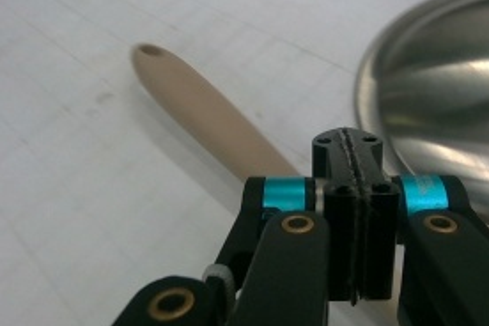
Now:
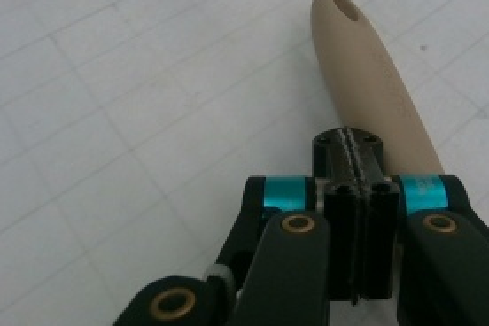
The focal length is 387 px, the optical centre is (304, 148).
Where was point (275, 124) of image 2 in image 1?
[140, 208]
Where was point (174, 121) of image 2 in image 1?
[66, 224]
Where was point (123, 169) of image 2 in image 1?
[27, 271]
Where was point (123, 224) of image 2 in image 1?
[24, 314]
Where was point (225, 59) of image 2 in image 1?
[106, 165]
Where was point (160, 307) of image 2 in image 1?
on the gripper
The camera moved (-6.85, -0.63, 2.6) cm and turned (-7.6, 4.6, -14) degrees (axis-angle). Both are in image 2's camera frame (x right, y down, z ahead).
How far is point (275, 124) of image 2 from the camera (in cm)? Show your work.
Same point in image 1: (140, 208)
Lens distortion: small
With the camera's turn undone = (140, 208) rotated by (7.6, -4.6, 14) degrees = (99, 111)
Parallax in x = 99 - 275 = -176 px
Pixels from centre = 99 - 304 = -205 px
Depth = (focal length * move right - pixels from centre * move ahead) / parallax = (387 * (-6.85) - (-205) * 2.6) / (-176) = (-2650.95 - (-533)) / (-176) = -2117.95 / (-176) = 12.0 cm
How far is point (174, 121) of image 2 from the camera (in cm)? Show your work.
Same point in image 1: (66, 224)
Lens distortion: small
With the camera's turn undone = (66, 224) rotated by (7.6, -4.6, 14) degrees = (17, 109)
Parallax in x = 17 - 174 = -157 px
Pixels from centre = 17 - 304 = -287 px
Depth = (focal length * move right - pixels from centre * move ahead) / parallax = (387 * (-6.85) - (-287) * 2.6) / (-157) = (-2650.95 - (-746.2)) / (-157) = -1904.75 / (-157) = 12.1 cm
